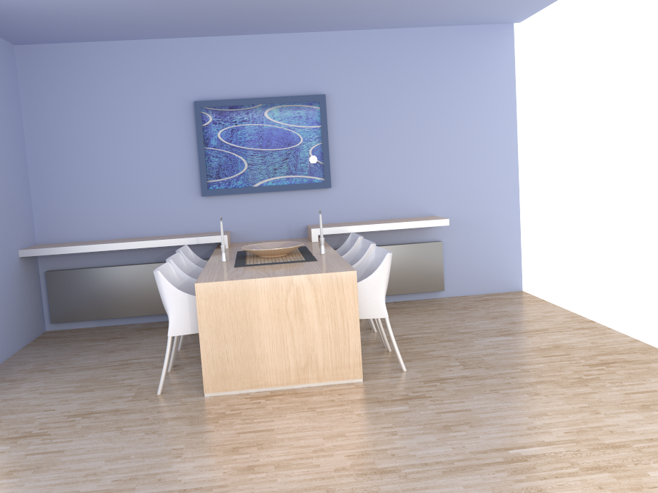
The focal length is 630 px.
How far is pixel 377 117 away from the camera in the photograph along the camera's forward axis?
6.22 m

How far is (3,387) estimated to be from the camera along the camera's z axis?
4387 mm

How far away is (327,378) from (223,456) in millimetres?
1089

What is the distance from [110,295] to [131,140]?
149cm

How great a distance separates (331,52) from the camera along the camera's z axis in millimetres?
6104

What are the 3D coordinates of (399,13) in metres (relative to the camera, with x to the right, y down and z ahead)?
(0.62, -2.06, 5.58)

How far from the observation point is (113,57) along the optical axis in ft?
19.3

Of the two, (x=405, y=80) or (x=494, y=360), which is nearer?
(x=494, y=360)

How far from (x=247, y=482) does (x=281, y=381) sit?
3.95ft

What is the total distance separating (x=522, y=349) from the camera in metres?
4.54

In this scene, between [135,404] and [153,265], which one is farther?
[153,265]

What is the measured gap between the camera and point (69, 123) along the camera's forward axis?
5.91 meters

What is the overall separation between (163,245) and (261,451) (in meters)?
2.98

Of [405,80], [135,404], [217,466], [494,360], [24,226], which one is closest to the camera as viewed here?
[217,466]

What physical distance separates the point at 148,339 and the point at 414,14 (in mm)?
3706

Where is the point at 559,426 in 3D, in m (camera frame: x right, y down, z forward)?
(1.16, 0.90, 3.20)

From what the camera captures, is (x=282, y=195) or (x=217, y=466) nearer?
(x=217, y=466)

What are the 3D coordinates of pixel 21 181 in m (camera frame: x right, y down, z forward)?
(-2.80, -0.59, 5.71)

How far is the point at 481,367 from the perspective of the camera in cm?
419

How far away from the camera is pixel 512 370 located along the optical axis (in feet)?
13.4

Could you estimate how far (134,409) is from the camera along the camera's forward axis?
3.80 metres

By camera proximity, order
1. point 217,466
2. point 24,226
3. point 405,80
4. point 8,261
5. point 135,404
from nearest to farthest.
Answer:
point 217,466
point 135,404
point 8,261
point 24,226
point 405,80

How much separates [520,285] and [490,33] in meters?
2.56
